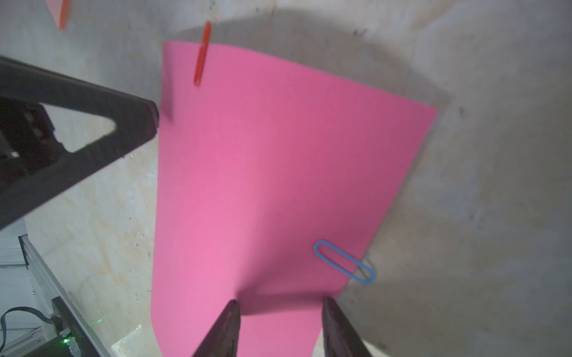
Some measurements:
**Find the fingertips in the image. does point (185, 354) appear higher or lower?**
Point (185, 354) is lower in the image.

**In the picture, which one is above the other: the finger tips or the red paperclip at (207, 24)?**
The red paperclip at (207, 24) appears above the finger tips in the picture.

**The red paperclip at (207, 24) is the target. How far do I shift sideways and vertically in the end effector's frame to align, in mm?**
The sideways and vertical offset from the gripper's axis to the red paperclip at (207, 24) is 35 millimeters to the left and 110 millimeters up.

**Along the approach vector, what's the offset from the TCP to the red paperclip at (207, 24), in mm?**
Along the gripper's pointing direction, the red paperclip at (207, 24) lies ahead of the fingertips by 50 millimeters.

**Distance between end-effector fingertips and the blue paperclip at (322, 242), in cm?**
The distance separating the blue paperclip at (322, 242) from the fingertips is 3.6 centimeters.

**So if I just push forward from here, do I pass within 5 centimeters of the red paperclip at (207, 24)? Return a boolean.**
False

